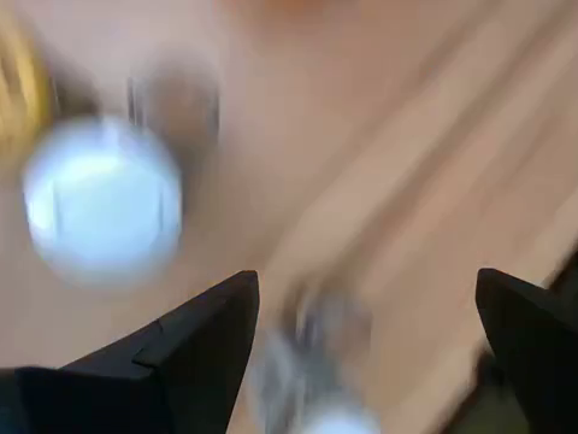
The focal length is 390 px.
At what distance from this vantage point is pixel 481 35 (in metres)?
0.277

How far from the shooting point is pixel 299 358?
214mm

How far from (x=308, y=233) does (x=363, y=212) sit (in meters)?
0.042

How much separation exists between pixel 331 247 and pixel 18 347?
0.624 feet

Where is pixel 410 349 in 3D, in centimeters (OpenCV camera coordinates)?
(9.7, 10.6, 30.4)

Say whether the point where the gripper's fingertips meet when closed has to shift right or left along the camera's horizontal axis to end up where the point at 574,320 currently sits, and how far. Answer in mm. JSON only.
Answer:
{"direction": "right", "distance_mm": 33}

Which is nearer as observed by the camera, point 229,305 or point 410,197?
point 229,305

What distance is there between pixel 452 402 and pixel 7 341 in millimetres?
326

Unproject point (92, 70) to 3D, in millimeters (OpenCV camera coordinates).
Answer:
(-102, -77, 214)

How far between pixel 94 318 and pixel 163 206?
0.139 metres

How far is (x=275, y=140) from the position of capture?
247 mm

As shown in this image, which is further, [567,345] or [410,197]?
[410,197]

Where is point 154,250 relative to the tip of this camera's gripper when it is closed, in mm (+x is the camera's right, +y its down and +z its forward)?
(-65, -9, 26)

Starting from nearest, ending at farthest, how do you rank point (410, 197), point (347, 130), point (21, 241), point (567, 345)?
1. point (567, 345)
2. point (21, 241)
3. point (347, 130)
4. point (410, 197)

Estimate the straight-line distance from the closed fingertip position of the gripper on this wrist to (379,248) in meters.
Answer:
0.179

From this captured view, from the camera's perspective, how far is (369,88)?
0.848ft

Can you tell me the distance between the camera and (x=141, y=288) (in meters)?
0.239

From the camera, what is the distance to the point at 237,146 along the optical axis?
241 mm

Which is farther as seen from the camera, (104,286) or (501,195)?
(501,195)

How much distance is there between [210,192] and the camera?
24.1 centimetres

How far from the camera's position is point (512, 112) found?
0.971 feet

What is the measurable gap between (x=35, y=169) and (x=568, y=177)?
0.384 meters

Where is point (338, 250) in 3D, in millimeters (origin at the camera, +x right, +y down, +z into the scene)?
(35, 23, 272)

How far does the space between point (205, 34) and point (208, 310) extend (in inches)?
7.58

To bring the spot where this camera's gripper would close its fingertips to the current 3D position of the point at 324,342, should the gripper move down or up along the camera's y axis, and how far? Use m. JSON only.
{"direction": "down", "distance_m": 0.050}

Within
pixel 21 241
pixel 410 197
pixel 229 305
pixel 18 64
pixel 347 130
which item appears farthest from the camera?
pixel 410 197

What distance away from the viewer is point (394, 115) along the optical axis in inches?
10.51
